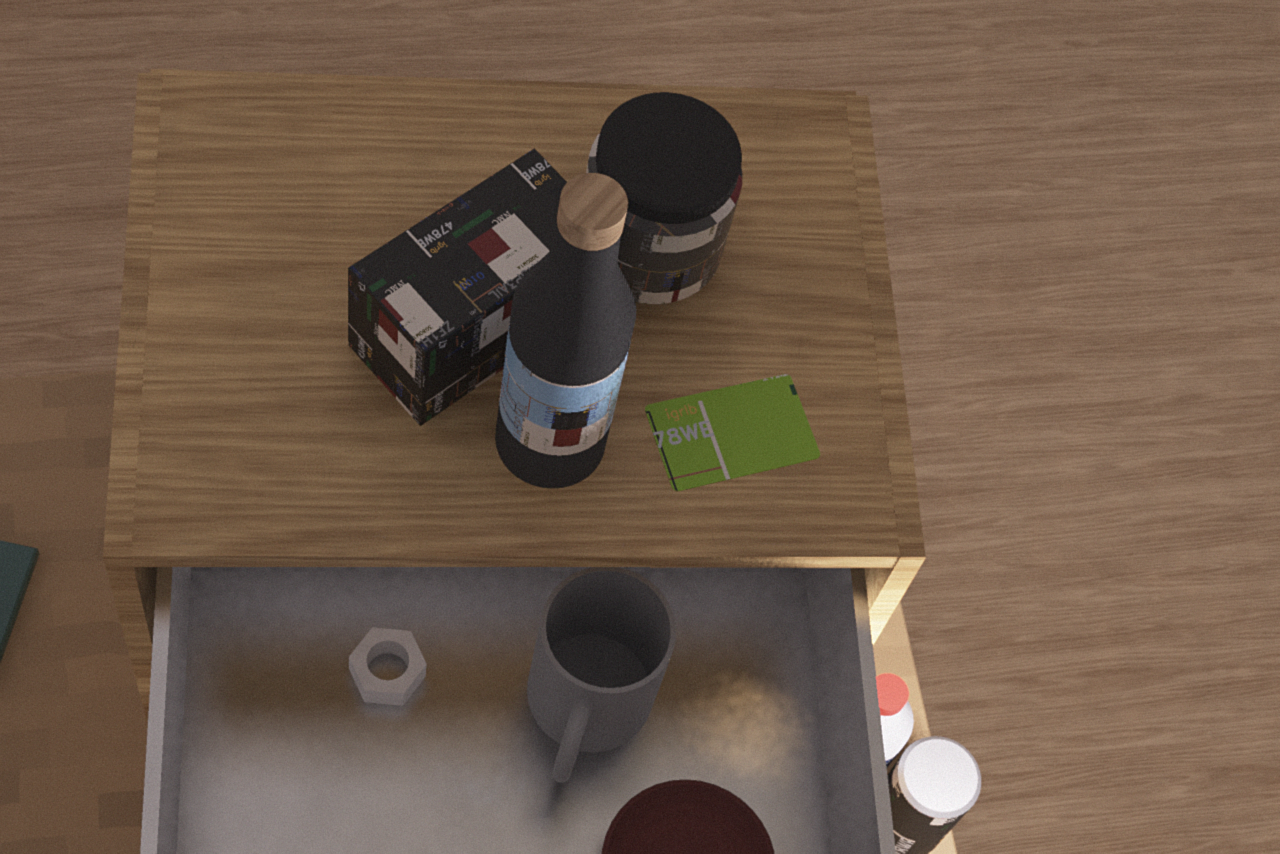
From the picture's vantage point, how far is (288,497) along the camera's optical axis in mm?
1080

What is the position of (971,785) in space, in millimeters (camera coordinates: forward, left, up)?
(1596, -256, -277)

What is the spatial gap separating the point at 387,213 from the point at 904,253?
1928 millimetres

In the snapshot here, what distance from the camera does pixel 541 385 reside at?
1005mm

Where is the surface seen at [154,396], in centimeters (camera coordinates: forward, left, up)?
(109.8, 25.8, 1.6)

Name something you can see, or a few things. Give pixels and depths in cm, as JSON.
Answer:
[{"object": "nut", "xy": [390, 645], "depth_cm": 119.7}, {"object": "jar", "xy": [670, 190], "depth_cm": 108.3}]

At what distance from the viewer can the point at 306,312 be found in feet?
3.715

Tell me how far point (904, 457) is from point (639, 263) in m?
0.180

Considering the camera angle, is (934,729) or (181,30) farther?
(181,30)

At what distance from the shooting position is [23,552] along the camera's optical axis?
1.703m

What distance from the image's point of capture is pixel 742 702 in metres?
1.221

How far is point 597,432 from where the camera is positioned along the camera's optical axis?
1.060 metres

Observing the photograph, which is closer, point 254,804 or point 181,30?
point 254,804

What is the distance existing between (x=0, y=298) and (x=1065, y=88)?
1614 millimetres

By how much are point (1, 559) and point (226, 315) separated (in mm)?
668

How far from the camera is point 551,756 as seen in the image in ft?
3.909

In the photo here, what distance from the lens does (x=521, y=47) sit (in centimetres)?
310.4
